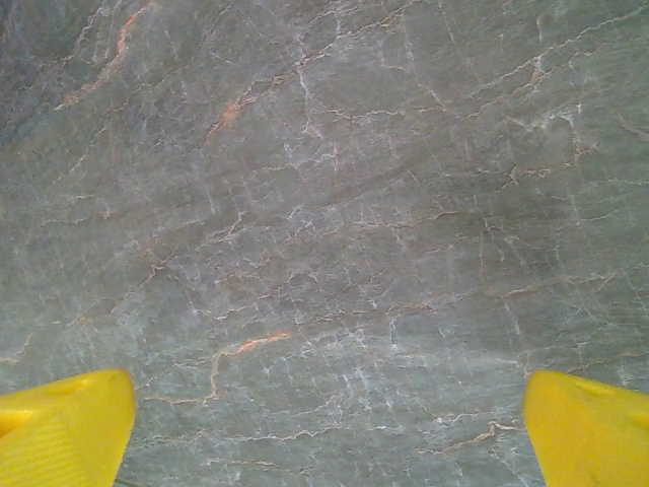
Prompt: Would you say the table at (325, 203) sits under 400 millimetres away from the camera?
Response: Yes.

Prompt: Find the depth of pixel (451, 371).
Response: About 259 millimetres.

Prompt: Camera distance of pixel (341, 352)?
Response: Roughly 288 millimetres from the viewpoint.

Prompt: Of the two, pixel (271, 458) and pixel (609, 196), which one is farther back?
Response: Pixel (271, 458) is the more distant one.

